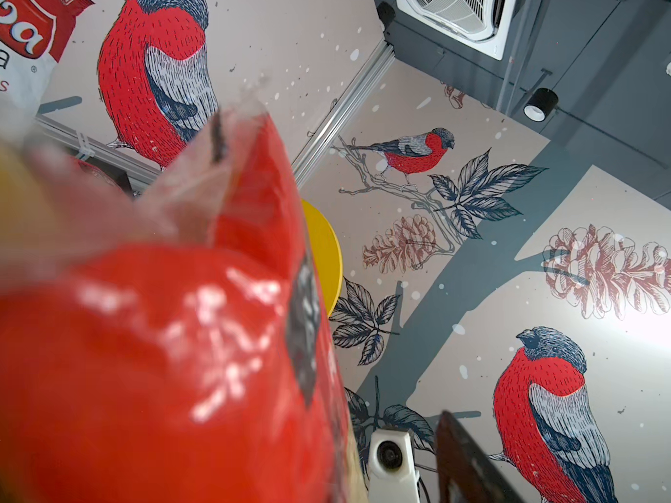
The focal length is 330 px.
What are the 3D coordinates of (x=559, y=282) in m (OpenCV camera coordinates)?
(0.424, 0.053, 0.629)

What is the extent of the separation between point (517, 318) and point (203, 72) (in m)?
0.697

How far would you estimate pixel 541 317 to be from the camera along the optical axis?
2.077ft

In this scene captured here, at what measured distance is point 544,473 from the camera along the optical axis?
61.2 cm

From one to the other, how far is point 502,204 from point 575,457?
0.446 metres

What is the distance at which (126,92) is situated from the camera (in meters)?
0.452

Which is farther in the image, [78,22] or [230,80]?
[230,80]

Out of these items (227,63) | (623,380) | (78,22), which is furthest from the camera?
(623,380)

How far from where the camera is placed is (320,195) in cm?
81.4

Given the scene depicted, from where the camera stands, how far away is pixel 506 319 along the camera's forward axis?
650mm

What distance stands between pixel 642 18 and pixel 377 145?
2.557 m

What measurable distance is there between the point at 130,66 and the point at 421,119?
1.888 feet

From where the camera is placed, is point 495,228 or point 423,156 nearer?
point 495,228

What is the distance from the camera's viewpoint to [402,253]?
0.725 meters

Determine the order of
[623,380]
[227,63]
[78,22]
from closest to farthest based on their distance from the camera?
[78,22]
[227,63]
[623,380]

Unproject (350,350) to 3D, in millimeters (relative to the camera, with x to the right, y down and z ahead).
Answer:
(32, 203, 740)

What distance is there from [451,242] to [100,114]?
64.1 centimetres

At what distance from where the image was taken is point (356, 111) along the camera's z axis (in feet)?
2.670

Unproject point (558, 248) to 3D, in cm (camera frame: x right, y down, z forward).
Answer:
(42.7, -0.7, 63.4)

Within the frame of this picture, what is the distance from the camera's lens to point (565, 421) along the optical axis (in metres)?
0.609

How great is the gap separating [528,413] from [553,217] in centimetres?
35.0

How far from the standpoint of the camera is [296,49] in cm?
62.4

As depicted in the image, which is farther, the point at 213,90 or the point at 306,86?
the point at 306,86
